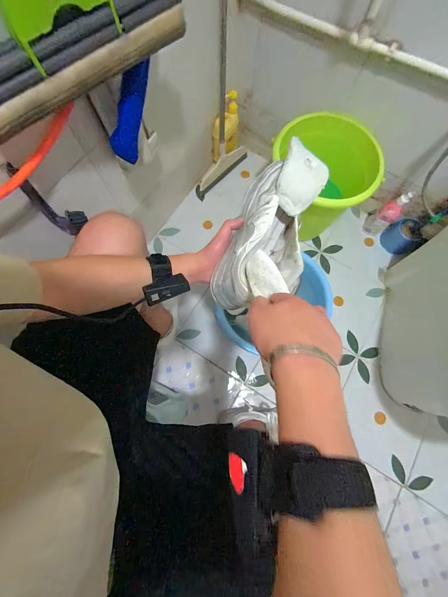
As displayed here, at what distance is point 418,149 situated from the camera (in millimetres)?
766

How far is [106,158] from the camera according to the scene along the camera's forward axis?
570 mm

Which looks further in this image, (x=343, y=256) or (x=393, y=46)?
(x=343, y=256)

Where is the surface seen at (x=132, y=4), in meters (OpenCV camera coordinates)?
(-0.135, -0.431, 0.358)

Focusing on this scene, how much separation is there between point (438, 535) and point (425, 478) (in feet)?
0.523

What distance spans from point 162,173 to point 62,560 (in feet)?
2.612

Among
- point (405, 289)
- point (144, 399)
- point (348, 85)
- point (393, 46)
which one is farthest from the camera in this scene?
point (405, 289)

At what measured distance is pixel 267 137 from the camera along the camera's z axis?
103.2 centimetres

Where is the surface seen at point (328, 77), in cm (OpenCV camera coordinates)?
(32.3, -68.3, 74.8)

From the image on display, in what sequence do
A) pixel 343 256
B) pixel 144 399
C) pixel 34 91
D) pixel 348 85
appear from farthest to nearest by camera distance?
pixel 343 256 > pixel 348 85 > pixel 144 399 > pixel 34 91

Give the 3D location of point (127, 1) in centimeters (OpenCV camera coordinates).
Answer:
(-14.0, -43.0, 35.3)

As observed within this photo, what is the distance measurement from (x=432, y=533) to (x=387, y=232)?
101.7cm

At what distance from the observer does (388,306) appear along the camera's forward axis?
0.920 meters

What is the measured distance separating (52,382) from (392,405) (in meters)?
1.002

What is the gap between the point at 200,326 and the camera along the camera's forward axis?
2.869 ft

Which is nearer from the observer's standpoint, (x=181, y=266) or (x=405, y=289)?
(x=181, y=266)

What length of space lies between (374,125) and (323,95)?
0.642ft

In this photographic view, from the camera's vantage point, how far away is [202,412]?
2.623 ft

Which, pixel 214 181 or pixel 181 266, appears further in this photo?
pixel 214 181

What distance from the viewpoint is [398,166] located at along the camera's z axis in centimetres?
83.7

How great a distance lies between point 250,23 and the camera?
699 mm

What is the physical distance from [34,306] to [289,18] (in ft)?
3.112

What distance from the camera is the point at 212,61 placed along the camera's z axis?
2.464 ft
